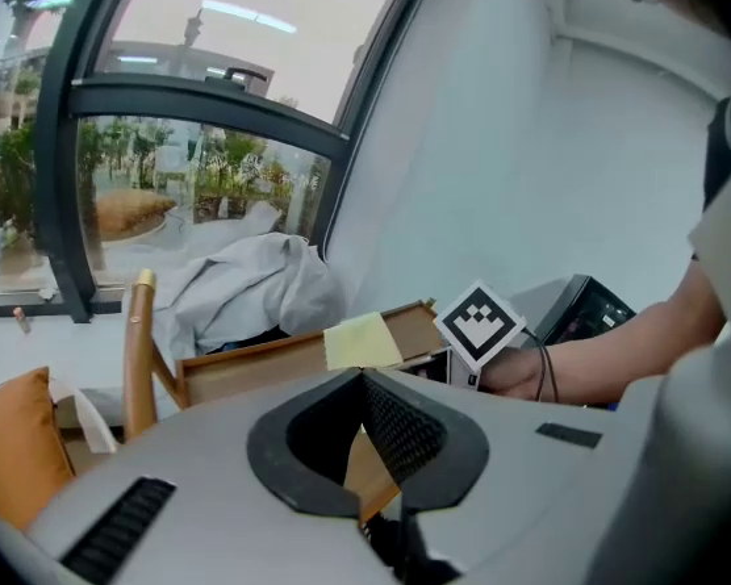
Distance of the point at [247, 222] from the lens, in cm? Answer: 72.6 centimeters
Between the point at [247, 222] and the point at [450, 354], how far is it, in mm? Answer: 867 millimeters
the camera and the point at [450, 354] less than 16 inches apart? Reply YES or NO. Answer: YES
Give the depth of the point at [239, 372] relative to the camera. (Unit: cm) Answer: 26.5 centimeters
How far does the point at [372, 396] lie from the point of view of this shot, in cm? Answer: 9.8 centimeters
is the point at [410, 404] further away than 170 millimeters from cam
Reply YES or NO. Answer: NO
